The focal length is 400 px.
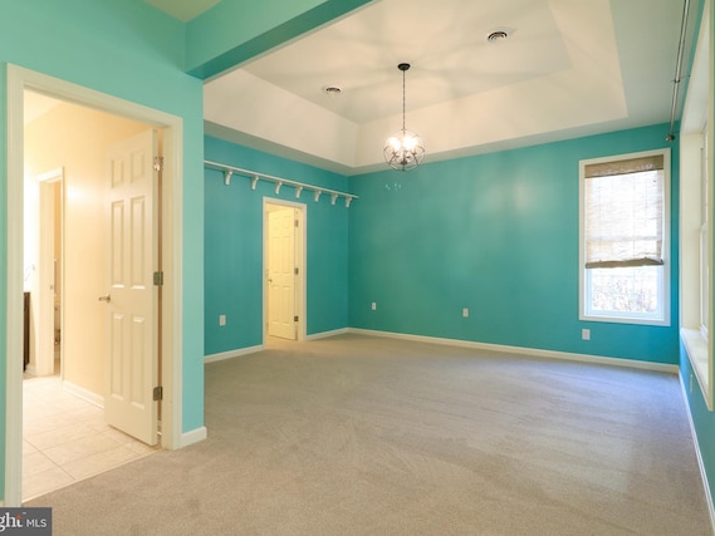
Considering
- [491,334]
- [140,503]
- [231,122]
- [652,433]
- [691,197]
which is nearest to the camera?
[140,503]

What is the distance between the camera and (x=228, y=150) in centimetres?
515

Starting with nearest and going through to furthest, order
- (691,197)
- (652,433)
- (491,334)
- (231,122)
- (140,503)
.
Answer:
(140,503) → (652,433) → (691,197) → (231,122) → (491,334)

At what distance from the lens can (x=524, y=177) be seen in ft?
17.1

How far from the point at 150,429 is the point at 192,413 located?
0.95 ft

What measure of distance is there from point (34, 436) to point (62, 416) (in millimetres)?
375

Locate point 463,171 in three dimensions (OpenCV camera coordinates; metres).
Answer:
(1.53, -1.40, 5.71)

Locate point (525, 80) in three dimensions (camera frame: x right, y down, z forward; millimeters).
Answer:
(1975, -2194, 4605)

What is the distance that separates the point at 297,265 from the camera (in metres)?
6.26

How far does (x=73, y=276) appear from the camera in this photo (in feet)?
12.0

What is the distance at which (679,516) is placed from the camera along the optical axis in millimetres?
1839

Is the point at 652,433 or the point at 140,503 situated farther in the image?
the point at 652,433

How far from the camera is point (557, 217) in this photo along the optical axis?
4.98 metres

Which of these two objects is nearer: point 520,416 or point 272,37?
point 272,37

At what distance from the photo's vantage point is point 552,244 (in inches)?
197

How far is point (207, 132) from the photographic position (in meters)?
4.82

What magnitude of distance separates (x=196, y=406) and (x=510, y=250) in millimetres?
4275

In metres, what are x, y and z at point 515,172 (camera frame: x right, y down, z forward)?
(2.13, -1.28, 5.28)

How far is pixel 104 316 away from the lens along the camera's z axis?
10.2 feet

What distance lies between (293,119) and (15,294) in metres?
3.96

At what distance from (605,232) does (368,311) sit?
3.67m

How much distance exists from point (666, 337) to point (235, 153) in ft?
18.3

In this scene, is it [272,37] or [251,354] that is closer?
[272,37]
